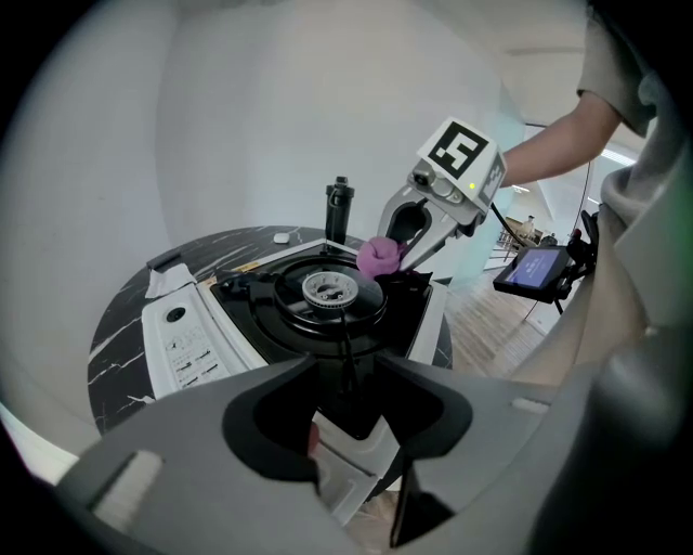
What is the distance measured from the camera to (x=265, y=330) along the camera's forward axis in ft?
0.424

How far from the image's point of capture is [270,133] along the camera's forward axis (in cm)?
60.8

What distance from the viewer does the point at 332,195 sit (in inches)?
17.54

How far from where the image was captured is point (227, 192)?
0.687 meters

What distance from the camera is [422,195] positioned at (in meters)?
0.188

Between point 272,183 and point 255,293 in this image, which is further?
point 272,183

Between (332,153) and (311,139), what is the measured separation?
0.138 m

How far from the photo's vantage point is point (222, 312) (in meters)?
0.135

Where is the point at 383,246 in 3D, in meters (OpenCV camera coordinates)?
(0.045, -0.037, 0.193)

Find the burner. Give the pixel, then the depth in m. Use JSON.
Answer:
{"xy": [327, 289], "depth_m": 0.202}

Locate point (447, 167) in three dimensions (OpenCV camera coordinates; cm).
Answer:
(10.6, -11.5, 13.6)

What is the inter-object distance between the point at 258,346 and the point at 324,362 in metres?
0.054

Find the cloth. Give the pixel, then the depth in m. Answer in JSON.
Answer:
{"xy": [378, 257], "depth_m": 0.190}

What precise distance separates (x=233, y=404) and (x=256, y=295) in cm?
13.3

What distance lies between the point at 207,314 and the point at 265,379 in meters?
0.112

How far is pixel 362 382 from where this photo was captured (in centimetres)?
11.6

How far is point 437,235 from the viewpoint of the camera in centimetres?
17.7

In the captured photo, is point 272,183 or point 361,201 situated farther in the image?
point 361,201

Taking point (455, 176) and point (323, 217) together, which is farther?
point (323, 217)

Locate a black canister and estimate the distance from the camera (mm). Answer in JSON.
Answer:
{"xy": [341, 209], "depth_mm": 474}
